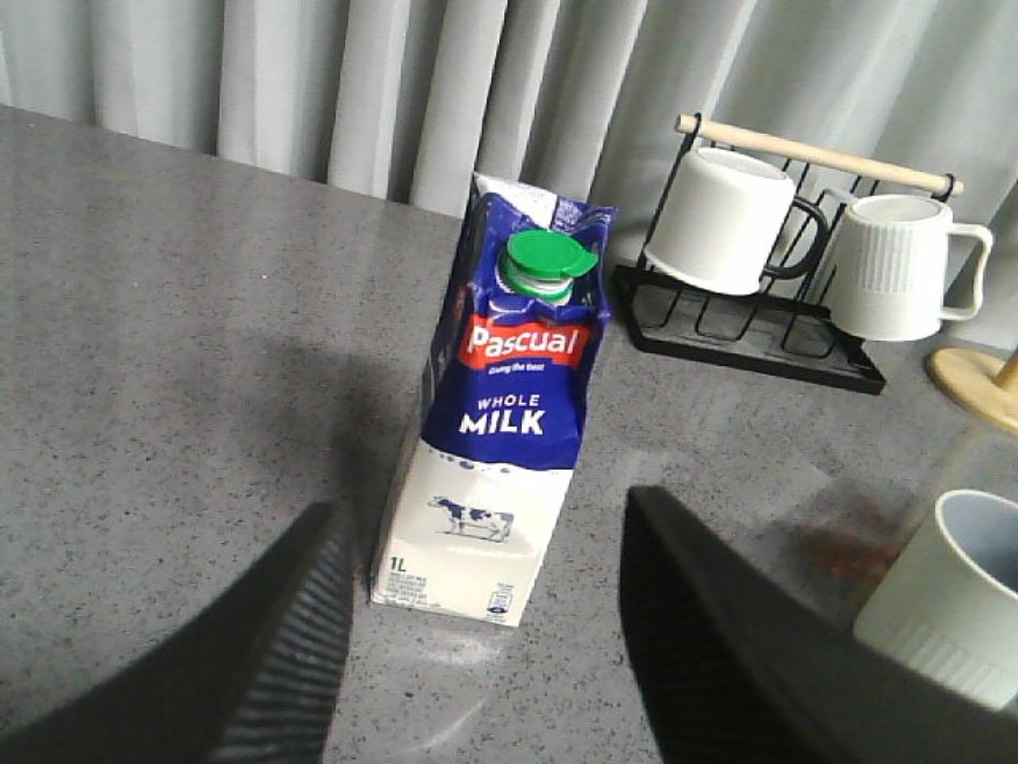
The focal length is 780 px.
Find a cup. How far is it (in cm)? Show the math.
Pixel: (729, 199)
Endpoints: (666, 198), (818, 260)
Apparent span = √((818 - 666)² + (260 - 198)²) = 164 px
True span ≈ 13.0 cm
Distance from the camera = focal length × true span / apparent span = 780 × 13.0 / 164 = 61.8 cm
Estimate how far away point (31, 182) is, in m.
0.626
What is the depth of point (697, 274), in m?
0.604
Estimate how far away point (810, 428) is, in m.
0.614
